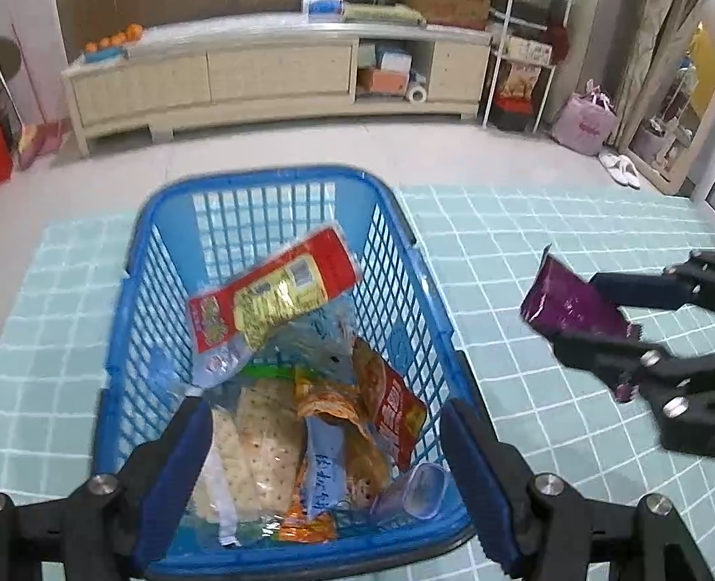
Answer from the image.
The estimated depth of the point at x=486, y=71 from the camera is 153 cm.
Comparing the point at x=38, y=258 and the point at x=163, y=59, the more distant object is the point at x=163, y=59.
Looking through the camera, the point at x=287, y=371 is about 31 cm away.
